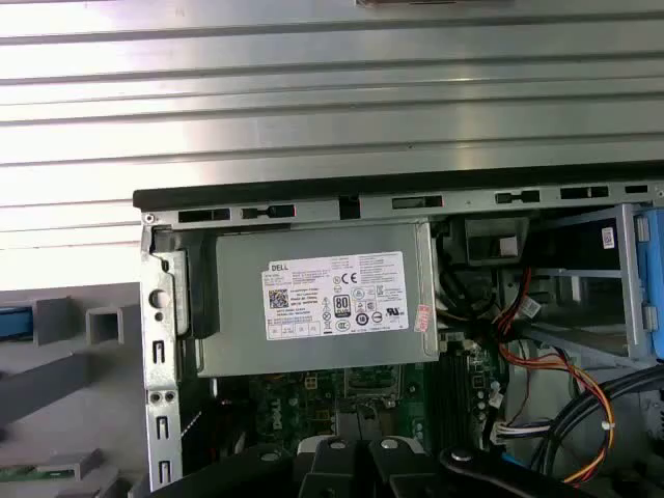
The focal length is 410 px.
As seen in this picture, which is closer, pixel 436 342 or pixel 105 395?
pixel 436 342

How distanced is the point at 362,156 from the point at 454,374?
0.703ft

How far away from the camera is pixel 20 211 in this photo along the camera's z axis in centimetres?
37.7

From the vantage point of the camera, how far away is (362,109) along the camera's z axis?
0.386 meters

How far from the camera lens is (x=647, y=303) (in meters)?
0.223

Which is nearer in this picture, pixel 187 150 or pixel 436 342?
pixel 436 342

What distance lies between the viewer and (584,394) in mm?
300

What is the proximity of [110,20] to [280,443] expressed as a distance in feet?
1.379

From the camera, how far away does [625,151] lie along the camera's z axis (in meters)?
0.389

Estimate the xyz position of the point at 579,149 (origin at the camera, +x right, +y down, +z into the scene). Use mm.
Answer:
(236, -99, 388)

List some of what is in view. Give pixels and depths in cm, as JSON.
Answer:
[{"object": "power-supply box", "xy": [310, 300], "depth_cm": 22.2}]

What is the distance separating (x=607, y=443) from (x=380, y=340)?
197mm

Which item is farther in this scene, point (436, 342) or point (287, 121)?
point (287, 121)

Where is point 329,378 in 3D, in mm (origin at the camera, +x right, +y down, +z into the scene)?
(-2, 109, 358)

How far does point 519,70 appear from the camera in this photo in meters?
0.390

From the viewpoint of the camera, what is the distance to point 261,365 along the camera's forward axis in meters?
0.221

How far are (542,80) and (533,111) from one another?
0.032 metres

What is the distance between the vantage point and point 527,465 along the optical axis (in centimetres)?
34.3
